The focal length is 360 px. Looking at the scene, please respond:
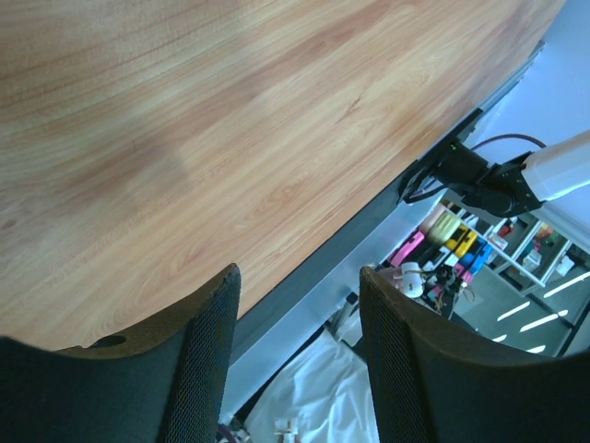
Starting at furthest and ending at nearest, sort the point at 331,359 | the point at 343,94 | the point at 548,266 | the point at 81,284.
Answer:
the point at 548,266
the point at 331,359
the point at 343,94
the point at 81,284

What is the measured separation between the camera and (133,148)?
127 mm

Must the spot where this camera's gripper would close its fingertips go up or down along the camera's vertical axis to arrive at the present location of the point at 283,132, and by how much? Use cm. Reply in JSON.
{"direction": "up", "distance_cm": 7.0}

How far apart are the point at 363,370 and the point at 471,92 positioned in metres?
0.970

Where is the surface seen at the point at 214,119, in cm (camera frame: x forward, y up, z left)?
(14.8, 4.3, 3.6)

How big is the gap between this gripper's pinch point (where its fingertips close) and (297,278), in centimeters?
27.8

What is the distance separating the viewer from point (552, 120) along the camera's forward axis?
2.294ft

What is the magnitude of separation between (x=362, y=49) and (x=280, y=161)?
0.251 ft

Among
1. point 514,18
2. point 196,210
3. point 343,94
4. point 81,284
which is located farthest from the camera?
point 514,18

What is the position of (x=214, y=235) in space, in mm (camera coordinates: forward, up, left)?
(214, -7, 52)

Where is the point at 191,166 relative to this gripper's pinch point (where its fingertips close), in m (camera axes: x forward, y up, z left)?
(0.008, 0.046, 0.047)

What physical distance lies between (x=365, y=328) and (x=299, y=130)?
0.121 meters

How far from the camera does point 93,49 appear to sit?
0.096 metres

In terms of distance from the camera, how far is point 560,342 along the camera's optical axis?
397.7cm

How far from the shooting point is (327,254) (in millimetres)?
455

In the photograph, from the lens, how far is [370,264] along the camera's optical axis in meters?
0.838

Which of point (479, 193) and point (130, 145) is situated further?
point (479, 193)

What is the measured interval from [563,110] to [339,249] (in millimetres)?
545

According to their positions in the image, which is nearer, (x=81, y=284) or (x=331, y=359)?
(x=81, y=284)

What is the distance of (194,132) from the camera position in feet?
0.474

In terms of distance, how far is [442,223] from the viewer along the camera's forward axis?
157.95 inches

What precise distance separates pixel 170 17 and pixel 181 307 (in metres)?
0.084

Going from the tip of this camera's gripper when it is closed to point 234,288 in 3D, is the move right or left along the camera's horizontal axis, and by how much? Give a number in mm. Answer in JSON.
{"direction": "left", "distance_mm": 23}

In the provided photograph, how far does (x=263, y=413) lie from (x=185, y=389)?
1.116 m

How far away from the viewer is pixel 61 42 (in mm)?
89

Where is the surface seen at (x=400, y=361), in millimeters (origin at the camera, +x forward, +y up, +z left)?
(86, -33, -24)

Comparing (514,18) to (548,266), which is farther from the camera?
(548,266)
